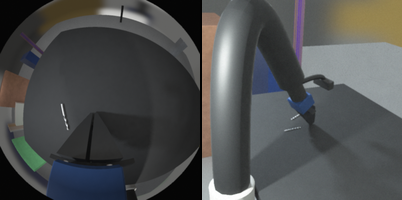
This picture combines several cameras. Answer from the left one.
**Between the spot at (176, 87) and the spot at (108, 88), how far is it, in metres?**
0.223m

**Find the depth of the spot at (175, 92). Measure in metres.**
0.113m

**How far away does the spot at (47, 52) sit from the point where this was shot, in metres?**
0.159m

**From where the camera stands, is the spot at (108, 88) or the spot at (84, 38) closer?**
The spot at (108, 88)

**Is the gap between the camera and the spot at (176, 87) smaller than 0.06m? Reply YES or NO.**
NO

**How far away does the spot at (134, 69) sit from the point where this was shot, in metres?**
0.128m

